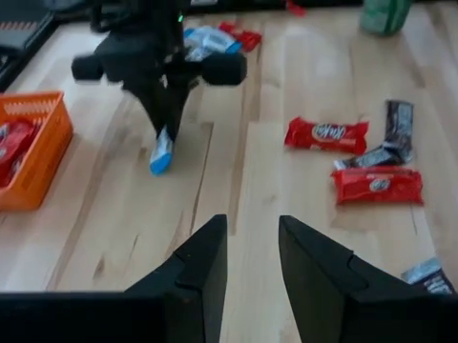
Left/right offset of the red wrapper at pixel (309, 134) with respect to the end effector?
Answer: right by 8.2 centimeters
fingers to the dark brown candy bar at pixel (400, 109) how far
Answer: 33.3 centimeters
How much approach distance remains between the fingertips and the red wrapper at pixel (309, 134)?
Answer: 24.2 centimeters
